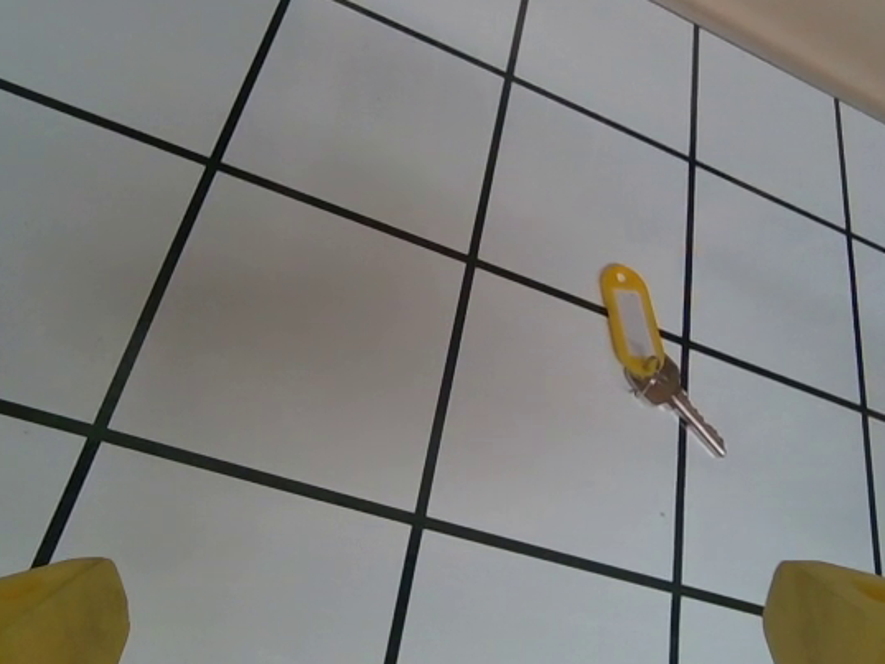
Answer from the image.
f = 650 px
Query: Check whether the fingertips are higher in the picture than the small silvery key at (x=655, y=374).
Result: No
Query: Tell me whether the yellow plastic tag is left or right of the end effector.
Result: Right
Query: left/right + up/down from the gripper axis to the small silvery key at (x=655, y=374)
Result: Right by 3.2 in, down by 1.8 in
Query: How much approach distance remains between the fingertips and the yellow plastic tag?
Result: 7.3 in
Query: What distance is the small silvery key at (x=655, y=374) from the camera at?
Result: 9.7 in
